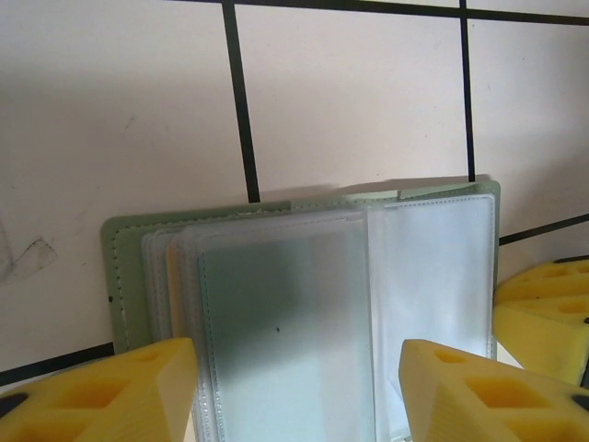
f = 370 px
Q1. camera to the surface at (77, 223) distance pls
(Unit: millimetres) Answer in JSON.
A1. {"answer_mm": 100}

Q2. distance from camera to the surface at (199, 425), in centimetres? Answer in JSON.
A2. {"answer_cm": 11.0}

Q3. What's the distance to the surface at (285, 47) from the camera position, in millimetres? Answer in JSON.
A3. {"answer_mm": 120}

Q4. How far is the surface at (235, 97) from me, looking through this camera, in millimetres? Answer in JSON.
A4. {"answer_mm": 114}

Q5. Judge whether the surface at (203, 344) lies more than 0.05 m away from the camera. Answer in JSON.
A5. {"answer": true}

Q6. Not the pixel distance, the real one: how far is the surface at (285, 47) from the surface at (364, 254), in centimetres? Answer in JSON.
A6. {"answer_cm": 7.5}

